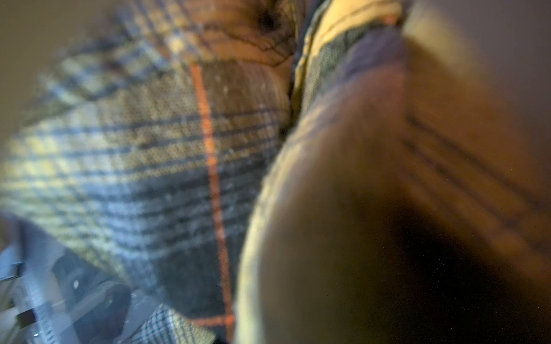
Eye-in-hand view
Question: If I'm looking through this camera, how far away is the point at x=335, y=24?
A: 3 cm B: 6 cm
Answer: B

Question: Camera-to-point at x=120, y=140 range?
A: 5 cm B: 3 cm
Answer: A

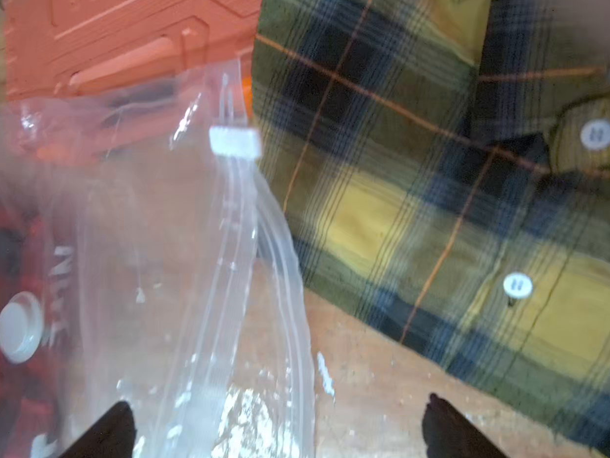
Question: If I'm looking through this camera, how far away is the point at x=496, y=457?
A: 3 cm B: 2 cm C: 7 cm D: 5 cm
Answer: C

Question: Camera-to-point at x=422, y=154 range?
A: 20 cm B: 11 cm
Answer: A

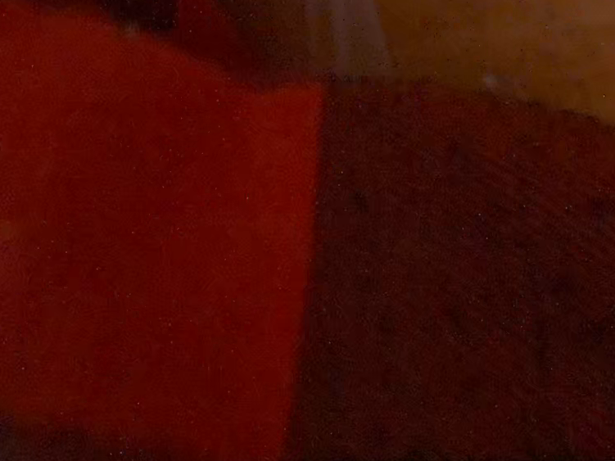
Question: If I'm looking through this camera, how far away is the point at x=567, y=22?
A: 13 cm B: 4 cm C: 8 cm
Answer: C

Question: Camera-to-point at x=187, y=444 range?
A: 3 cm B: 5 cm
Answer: B

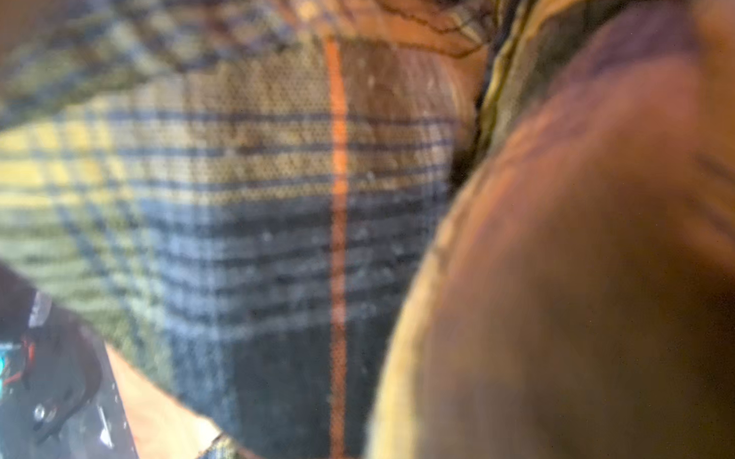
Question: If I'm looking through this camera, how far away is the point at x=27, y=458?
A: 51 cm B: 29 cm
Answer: B

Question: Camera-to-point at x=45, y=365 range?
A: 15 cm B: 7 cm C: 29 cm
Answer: C

